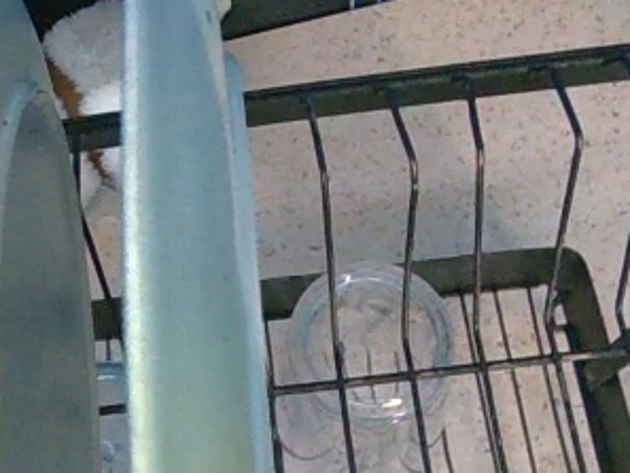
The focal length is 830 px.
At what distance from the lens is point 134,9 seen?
8.1cm

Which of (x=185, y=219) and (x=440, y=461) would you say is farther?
(x=440, y=461)

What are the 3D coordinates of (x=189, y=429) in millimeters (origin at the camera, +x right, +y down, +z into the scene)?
(-11, 17, 75)

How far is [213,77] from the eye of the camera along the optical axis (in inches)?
3.90

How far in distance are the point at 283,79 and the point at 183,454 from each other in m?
0.484

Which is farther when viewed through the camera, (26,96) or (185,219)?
(26,96)

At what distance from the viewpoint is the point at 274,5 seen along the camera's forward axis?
540 mm

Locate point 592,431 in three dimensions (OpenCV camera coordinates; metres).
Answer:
(0.137, 0.097, 0.426)

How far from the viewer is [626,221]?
494 millimetres

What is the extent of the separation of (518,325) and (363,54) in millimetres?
201

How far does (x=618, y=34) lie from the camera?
0.543 m

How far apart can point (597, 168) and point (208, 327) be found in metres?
0.462

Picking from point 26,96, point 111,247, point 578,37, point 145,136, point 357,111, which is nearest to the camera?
point 145,136

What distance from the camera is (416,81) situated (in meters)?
0.249

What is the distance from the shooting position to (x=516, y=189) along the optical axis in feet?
1.655

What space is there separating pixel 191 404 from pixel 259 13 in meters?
0.497

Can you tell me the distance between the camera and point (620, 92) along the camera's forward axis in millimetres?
527

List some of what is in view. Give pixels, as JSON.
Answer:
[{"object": "clear cup", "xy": [370, 340]}]
